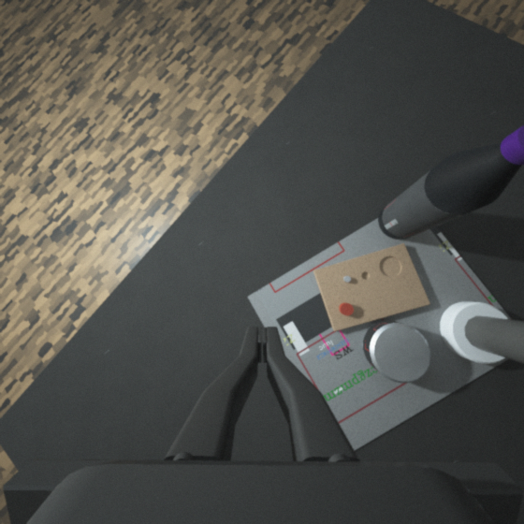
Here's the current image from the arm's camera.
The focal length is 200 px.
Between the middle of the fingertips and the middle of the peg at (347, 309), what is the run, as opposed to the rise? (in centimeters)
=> 12 centimeters
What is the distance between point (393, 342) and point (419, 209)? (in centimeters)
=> 19 centimeters
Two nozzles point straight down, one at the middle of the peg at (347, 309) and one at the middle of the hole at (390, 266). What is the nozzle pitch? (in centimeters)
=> 10 centimeters
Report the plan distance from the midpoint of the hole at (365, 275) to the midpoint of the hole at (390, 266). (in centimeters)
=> 4 centimeters
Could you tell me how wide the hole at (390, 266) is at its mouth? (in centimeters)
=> 4 centimeters
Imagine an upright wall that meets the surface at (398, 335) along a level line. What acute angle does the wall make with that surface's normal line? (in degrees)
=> 0 degrees
